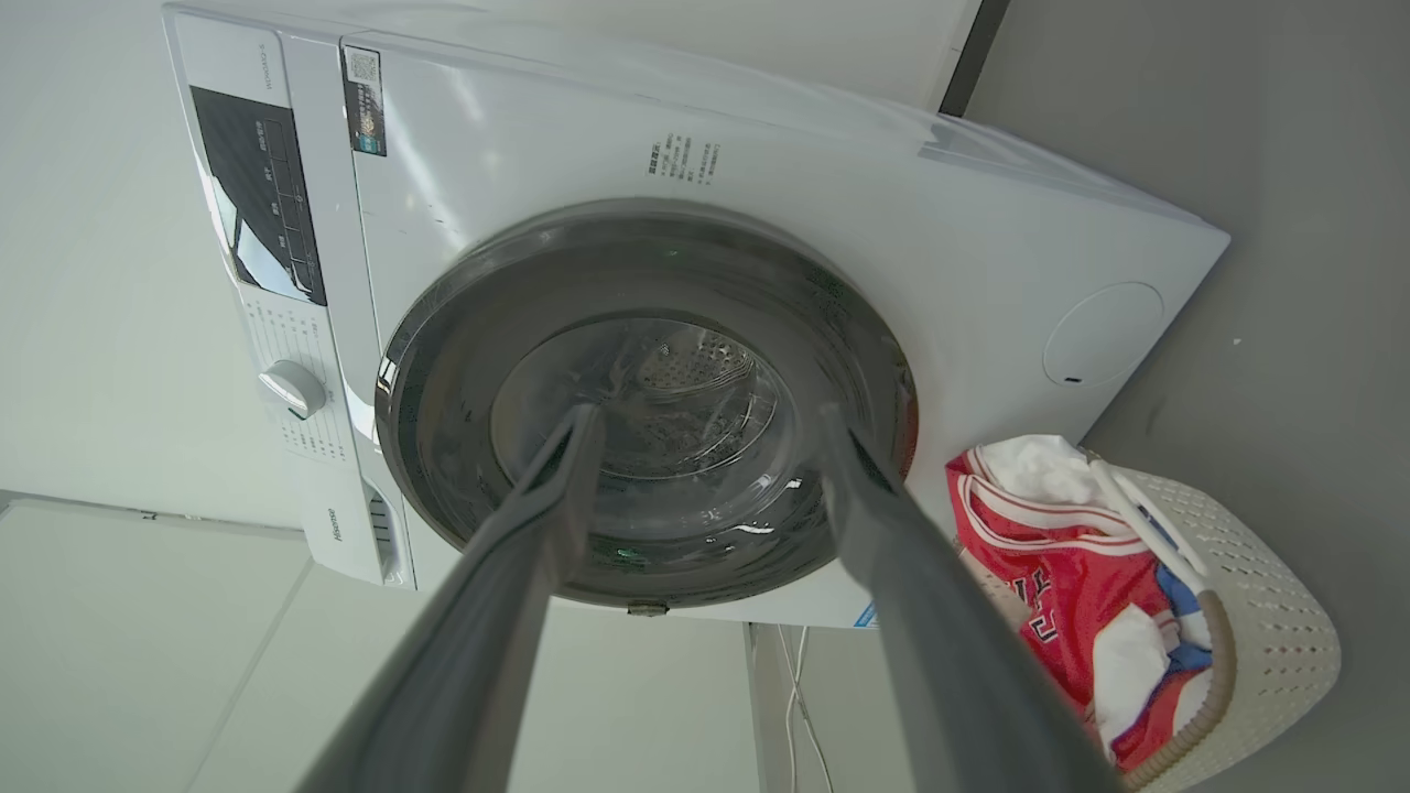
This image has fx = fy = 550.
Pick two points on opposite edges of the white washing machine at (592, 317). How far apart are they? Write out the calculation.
Real size: about 81.1 cm
Endpoints: (231, 278), (1128, 375)
Apparent size = sqrt((1128 - 231)^2 + (375 - 278)^2) = 902 px
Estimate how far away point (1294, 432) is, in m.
0.407
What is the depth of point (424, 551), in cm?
61.8
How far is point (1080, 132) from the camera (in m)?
0.670
